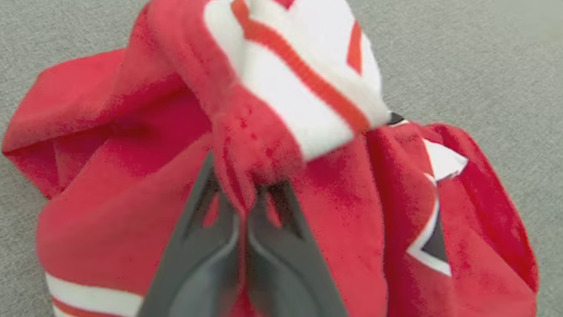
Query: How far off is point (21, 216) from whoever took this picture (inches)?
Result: 8.1 inches
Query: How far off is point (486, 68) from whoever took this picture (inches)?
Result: 16.4 inches
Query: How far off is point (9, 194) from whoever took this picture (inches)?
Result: 8.2 inches
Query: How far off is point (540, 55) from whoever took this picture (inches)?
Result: 18.2 inches
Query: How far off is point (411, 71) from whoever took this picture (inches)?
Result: 14.8 inches
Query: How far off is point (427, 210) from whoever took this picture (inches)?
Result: 5.5 inches
